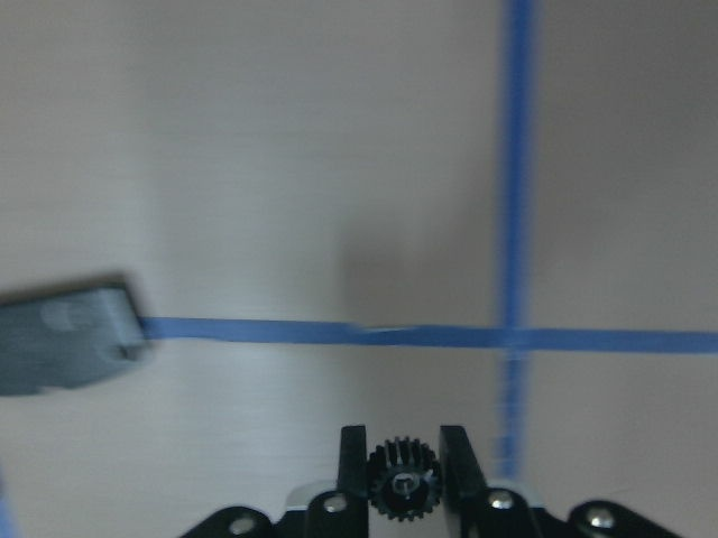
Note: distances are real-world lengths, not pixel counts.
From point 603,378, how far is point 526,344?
37 mm

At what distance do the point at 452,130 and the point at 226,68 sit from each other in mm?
87

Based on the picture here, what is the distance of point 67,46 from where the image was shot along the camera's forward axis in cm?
19.2

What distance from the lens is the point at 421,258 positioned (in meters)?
0.211

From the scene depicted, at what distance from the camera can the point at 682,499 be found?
24.1cm

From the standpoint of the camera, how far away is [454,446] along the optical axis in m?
0.131

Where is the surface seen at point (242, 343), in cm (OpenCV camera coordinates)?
(-5.2, 3.1, 22.5)

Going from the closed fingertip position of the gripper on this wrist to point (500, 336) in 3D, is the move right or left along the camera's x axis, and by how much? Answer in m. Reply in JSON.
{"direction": "right", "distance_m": 0.046}

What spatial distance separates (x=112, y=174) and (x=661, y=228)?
21.7 centimetres

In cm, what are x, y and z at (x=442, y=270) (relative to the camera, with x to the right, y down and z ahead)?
(3.3, 0.0, 21.2)

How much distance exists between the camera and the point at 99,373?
221 mm

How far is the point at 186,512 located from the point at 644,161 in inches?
10.09

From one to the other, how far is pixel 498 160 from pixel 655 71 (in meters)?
0.063

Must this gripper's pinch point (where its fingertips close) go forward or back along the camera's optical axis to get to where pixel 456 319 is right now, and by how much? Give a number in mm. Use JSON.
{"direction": "forward", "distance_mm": 58}

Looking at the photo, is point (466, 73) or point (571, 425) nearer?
point (466, 73)

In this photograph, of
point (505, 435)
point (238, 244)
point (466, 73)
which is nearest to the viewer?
point (466, 73)

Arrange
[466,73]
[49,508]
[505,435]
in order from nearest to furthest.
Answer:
1. [466,73]
2. [505,435]
3. [49,508]

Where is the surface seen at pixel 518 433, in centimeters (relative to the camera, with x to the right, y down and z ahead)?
(7.0, 7.3, 23.4)

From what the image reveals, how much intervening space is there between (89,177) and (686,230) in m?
0.237

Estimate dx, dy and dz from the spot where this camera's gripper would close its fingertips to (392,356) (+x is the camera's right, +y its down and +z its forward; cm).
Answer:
(0.1, -2.0, 6.5)

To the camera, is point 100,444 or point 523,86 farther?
point 100,444

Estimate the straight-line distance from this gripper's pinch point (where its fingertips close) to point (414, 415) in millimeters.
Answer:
74

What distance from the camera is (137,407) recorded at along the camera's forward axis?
23.6 cm

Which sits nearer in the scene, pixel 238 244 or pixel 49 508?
pixel 238 244

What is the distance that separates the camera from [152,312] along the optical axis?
22.1 centimetres

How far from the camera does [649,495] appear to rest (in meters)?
0.241

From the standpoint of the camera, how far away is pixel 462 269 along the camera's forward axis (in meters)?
0.212
